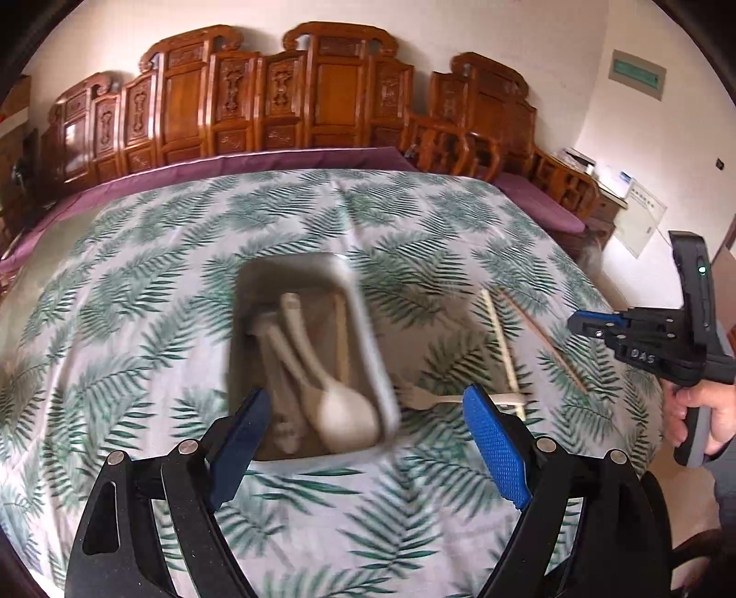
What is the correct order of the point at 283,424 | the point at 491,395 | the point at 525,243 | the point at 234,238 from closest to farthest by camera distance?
the point at 283,424
the point at 491,395
the point at 234,238
the point at 525,243

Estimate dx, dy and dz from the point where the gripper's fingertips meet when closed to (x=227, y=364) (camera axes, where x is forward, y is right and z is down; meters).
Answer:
(0.065, -0.107, 0.004)

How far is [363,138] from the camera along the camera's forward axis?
112.0 centimetres

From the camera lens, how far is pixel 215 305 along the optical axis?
0.299m

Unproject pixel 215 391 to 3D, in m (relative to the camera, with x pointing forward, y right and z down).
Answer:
(0.232, -0.144, 0.074)

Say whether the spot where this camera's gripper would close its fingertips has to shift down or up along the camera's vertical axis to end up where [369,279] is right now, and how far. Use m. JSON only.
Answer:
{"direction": "up", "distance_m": 0.078}

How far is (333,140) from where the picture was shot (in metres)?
1.097

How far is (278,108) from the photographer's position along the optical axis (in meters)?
0.947

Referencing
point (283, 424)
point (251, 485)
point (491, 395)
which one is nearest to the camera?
point (251, 485)

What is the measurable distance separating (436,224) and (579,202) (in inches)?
46.21

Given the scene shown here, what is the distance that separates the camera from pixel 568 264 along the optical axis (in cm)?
50.4

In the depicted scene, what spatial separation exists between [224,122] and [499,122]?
4.540ft

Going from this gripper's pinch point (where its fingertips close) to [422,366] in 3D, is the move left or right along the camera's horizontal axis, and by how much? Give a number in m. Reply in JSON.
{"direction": "right", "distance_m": 0.057}

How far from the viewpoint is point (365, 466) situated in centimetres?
21.0

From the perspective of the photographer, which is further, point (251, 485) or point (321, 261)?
point (321, 261)

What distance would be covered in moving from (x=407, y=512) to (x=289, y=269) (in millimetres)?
267

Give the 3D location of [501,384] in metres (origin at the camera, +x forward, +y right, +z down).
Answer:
(0.281, 0.147, 0.079)

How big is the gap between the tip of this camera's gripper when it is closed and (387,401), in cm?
8.2

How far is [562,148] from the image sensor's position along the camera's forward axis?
136.6 cm

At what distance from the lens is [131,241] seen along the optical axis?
0.363 metres

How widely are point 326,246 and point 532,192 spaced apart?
48.43 inches

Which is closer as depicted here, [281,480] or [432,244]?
[281,480]

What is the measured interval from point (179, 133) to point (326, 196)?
1024mm

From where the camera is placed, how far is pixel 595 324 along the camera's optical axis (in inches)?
7.68

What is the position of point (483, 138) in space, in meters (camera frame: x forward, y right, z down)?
(0.786, 0.402, -0.605)

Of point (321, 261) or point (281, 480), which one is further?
point (321, 261)

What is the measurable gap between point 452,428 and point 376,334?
0.420 ft
